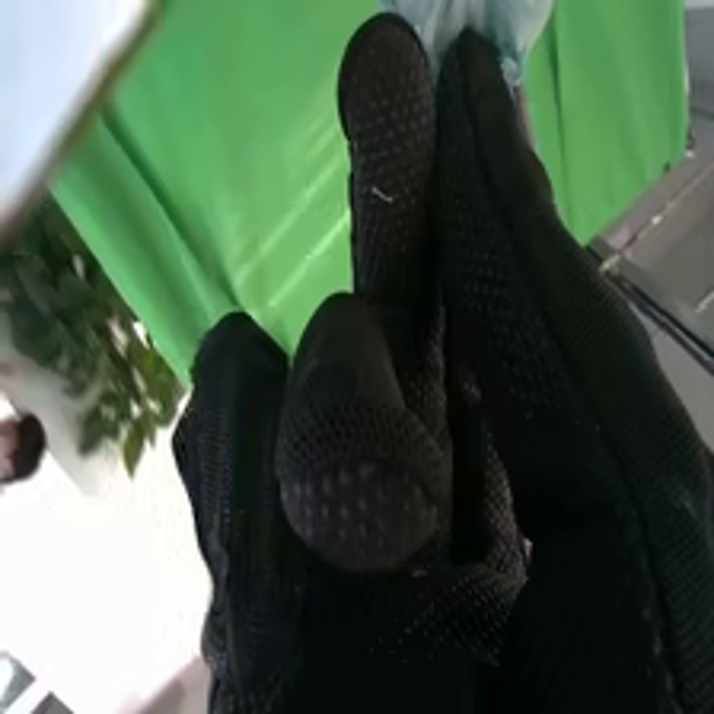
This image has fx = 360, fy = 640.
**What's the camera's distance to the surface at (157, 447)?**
That's 278 cm.

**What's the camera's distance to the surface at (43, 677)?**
That's 273 cm.

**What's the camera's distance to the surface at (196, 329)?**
That's 138 cm.

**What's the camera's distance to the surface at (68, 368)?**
That's 245 cm.

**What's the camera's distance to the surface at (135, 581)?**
That's 276 cm.

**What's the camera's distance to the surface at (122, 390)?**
That's 264 cm.

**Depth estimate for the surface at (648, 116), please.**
Around 123 cm.

